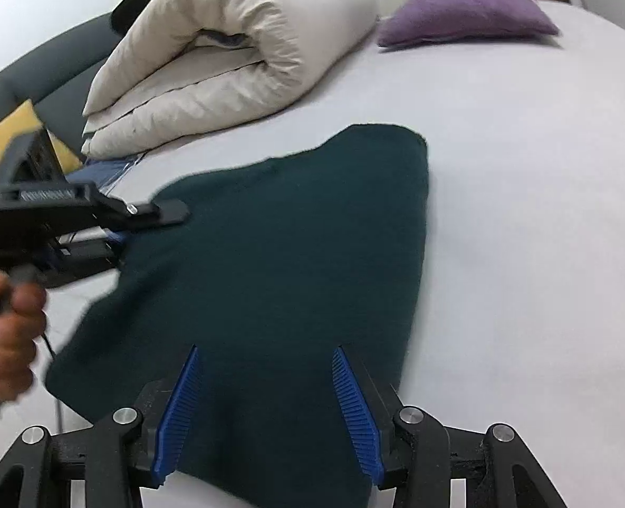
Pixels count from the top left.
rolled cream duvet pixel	(222, 53)
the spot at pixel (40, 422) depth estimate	232 mm
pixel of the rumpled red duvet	rumpled red duvet not found
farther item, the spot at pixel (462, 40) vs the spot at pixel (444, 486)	the spot at pixel (462, 40)
